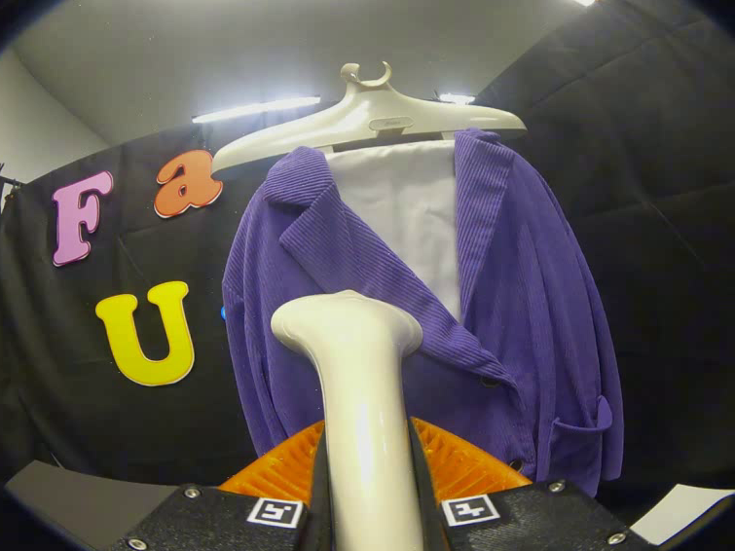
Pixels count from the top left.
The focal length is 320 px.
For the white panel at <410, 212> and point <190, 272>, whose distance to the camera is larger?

point <190, 272>

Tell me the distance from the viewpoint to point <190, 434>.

27.0 inches

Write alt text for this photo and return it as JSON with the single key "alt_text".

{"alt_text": "A purple corduroy jacket on a cream hanger in front of a black backdrop with colorful letters, seen past a gripper holding a smooth cream object."}

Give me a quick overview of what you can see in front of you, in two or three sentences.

A purple corduroy jacket with a white lining hangs on a cream-colored hanger in front of black fabric, with a pink F, an orange a and a yellow U to its left. In the foreground, my orange gripper fingers are around a smooth cream object with a wide, rounded top. Bright strip lights are visible overhead.

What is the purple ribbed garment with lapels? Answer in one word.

Jacket

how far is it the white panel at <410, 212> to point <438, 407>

8.1 inches

